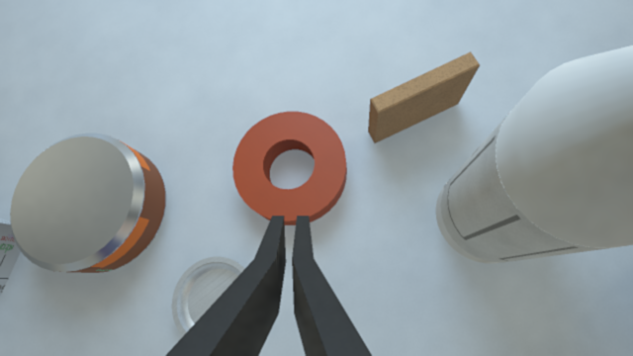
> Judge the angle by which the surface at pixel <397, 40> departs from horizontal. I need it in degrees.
0
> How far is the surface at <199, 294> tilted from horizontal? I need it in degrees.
0
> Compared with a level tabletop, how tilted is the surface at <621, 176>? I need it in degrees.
65
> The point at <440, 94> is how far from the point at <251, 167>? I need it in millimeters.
120
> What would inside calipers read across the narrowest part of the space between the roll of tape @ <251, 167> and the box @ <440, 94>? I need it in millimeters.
21
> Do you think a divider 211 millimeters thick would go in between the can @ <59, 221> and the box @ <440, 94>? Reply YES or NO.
NO
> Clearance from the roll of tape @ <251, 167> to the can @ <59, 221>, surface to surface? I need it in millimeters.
50
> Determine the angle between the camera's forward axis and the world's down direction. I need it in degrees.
17
